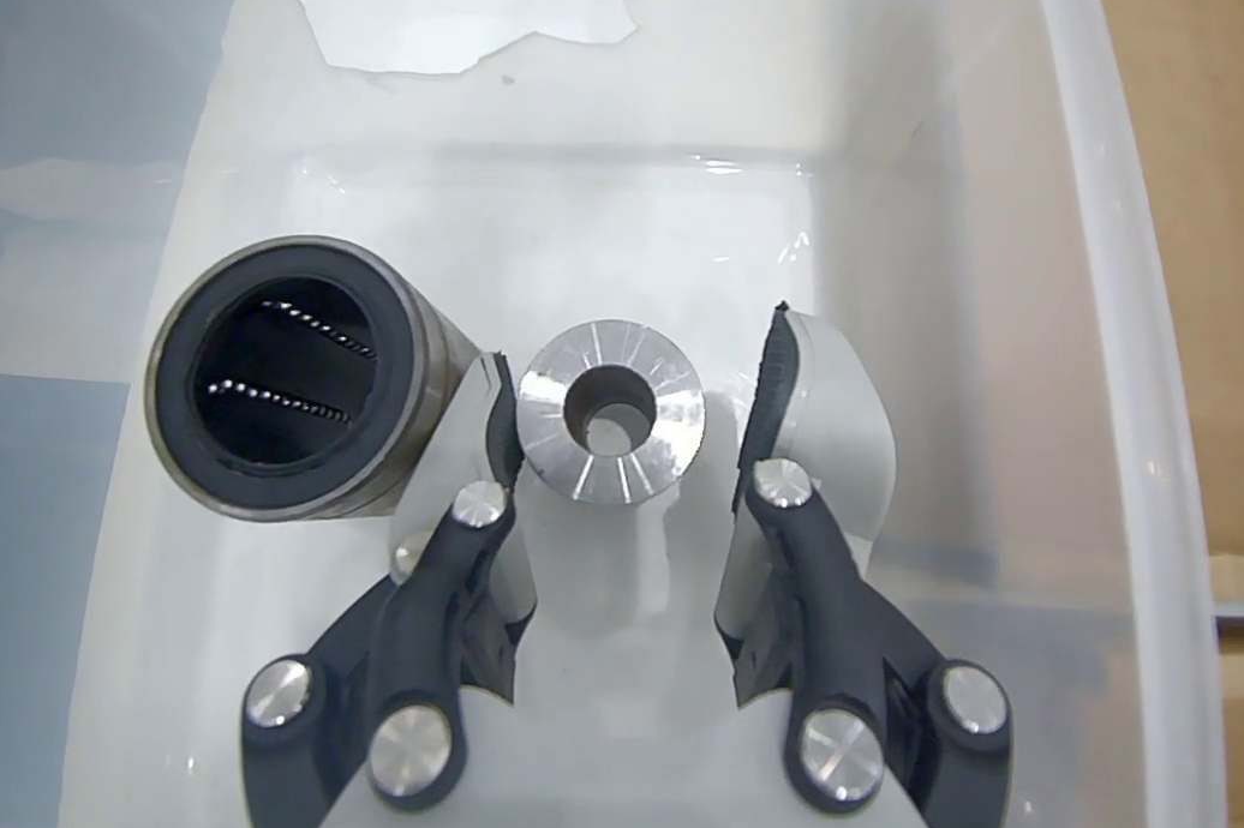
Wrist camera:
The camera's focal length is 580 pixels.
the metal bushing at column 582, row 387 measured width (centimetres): 3.7
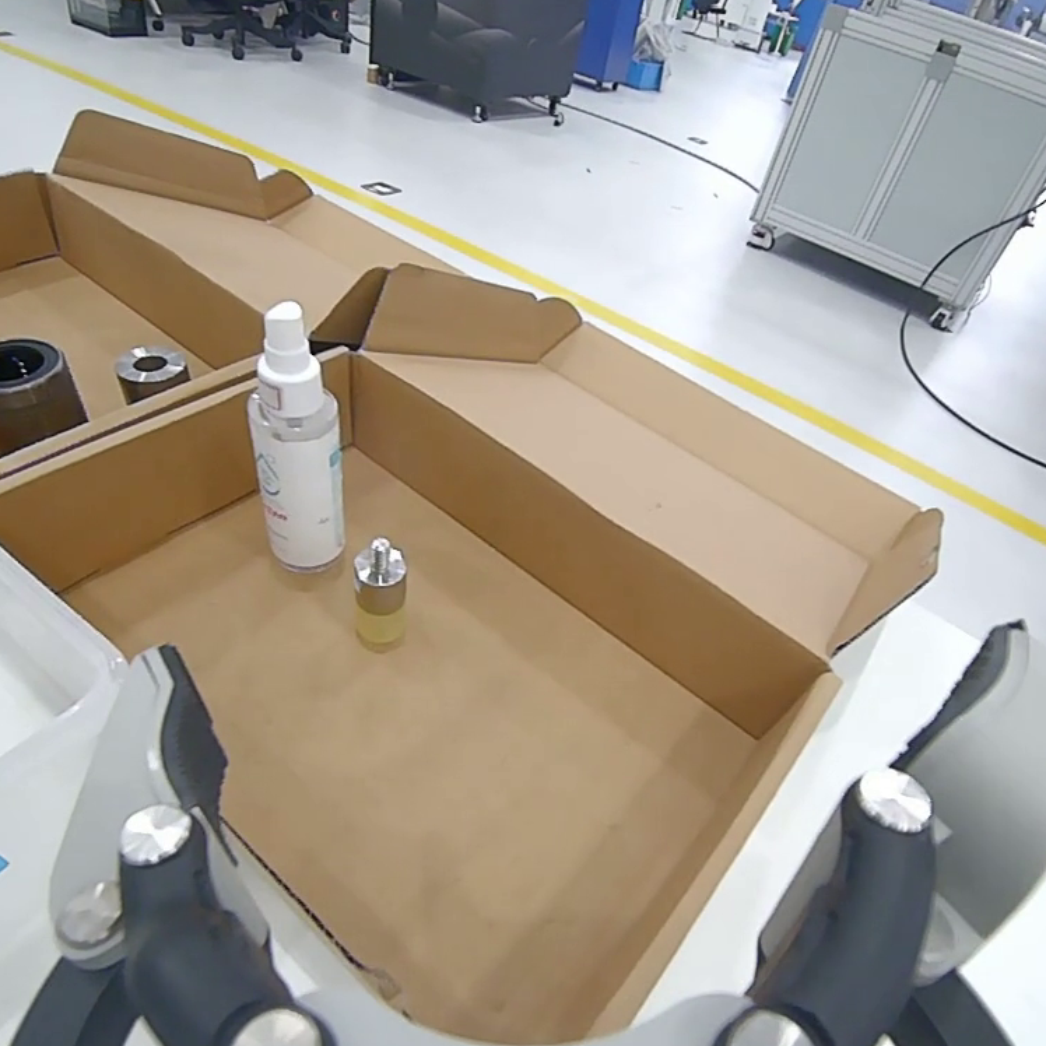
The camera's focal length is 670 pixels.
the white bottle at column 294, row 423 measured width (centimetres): 3.8
